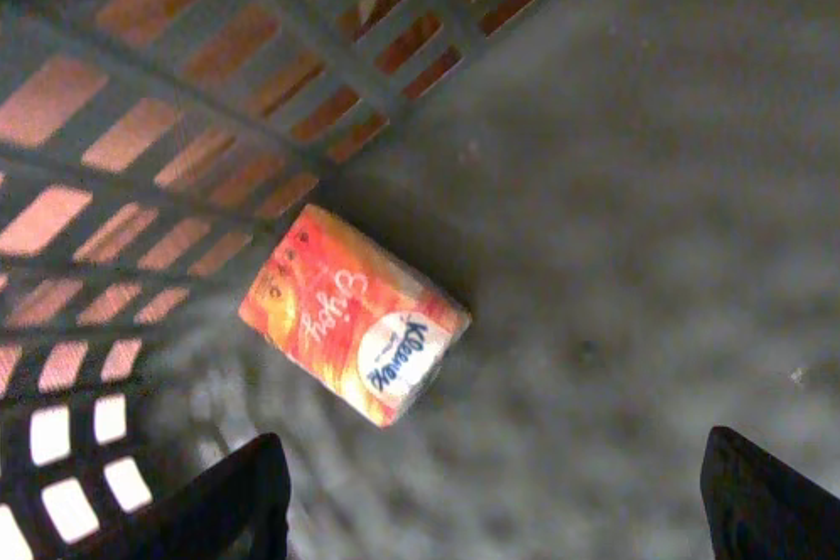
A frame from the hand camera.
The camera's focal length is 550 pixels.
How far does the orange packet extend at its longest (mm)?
About 77 mm

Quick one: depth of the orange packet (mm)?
About 199 mm

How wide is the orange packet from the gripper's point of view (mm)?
About 54 mm

